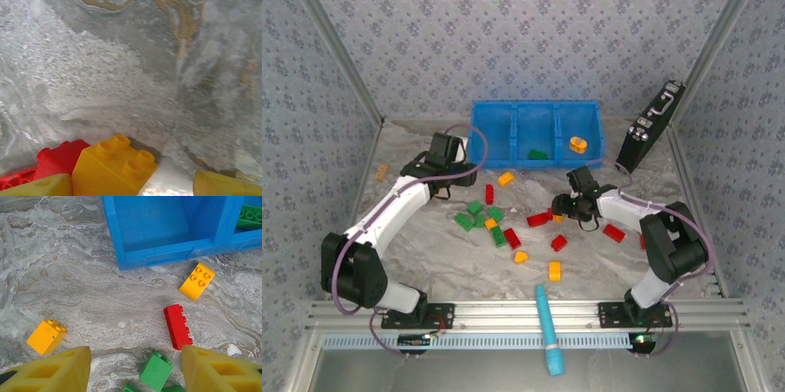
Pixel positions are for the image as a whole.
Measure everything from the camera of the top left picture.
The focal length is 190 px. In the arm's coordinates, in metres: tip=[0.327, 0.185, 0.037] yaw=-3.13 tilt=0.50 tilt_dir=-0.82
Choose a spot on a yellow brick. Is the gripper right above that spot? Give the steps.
Yellow brick: at (108, 185)
Where the gripper would land: (133, 181)
Error right in the picture ≈ -0.008 m
Error up in the picture ≈ 0.002 m
Picture right, in the arm's axes = (cos(yaw), sin(yaw)) = (cos(-3.13), sin(-3.13)) = (-1.000, -0.012)
Picture up, in the arm's axes = (-sin(yaw), cos(yaw)) = (0.012, -1.000)
Move = error right × picture right + error up × picture up = -0.008 × (-1.000, -0.012) + 0.002 × (0.012, -1.000) = (0.008, -0.002) m
New position = tip + move = (0.327, 0.185) + (0.008, -0.002) = (0.335, 0.183) m
Distance to move = √(0.008² + (-0.002)²) = 0.008 m
Lined up (within 0.02 m)? 0.008 < 0.02, so yes
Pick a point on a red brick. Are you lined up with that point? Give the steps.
Red brick: at (58, 157)
Where the gripper would land: (133, 181)
Error right in the picture ≈ -0.042 m
Error up in the picture ≈ 0.008 m
Picture right, in the arm's axes = (cos(yaw), sin(yaw)) = (cos(-3.13), sin(-3.13)) = (-1.000, -0.012)
Picture up, in the arm's axes = (-sin(yaw), cos(yaw)) = (0.012, -1.000)
Move = error right × picture right + error up × picture up = -0.042 × (-1.000, -0.012) + 0.008 × (0.012, -1.000) = (0.042, -0.007) m
New position = tip + move = (0.327, 0.185) + (0.042, -0.007) = (0.369, 0.178) m
Distance to move = √(0.042² + (-0.007)²) = 0.043 m
Lined up (within 0.02 m)? 0.043 ≥ 0.02, so no
